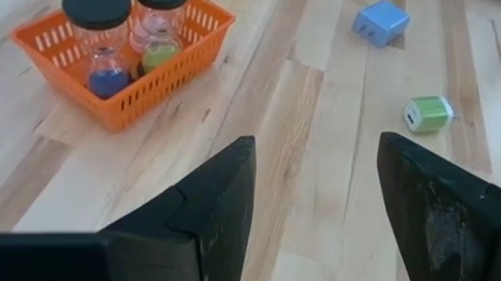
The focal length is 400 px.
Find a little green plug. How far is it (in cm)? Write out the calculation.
Location: (429, 112)
Opposite edges: (403, 114), (453, 114)
Size in pixels = 453 − 403 = 50 px
Physical size ≈ 4.6 cm
Distance from the camera = focal length × physical size / size in pixels = 400 × 4.6 / 50 = 36.8 cm
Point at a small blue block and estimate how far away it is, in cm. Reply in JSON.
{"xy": [381, 21], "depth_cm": 47.0}
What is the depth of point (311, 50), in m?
0.45
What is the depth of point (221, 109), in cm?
36.7
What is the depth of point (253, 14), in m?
0.48
